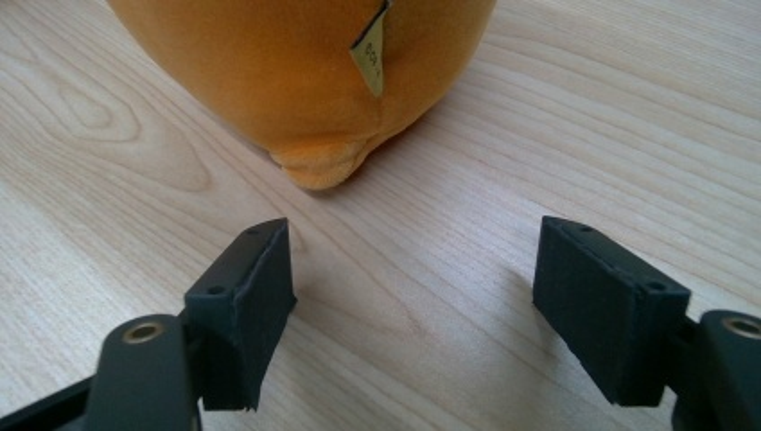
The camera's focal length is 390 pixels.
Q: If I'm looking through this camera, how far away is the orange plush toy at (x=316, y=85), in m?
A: 0.085 metres
